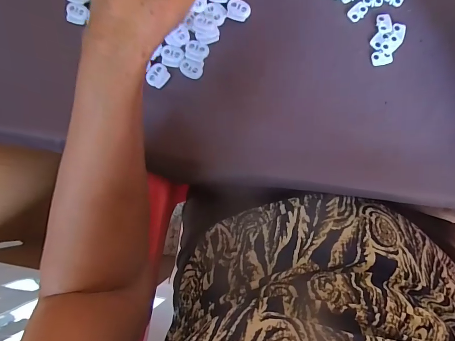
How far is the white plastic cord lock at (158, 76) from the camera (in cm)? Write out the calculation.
Endpoints: (164, 65), (151, 86)
True size ≈ 2.4 cm
Size in the image = √((164 − 151)² + (86 − 65)²) = 25 px
Focal length ≈ 310 px
Distance = focal length × true size ÷ size in the image = 310 × 2.4 ÷ 25 = 29.8 cm
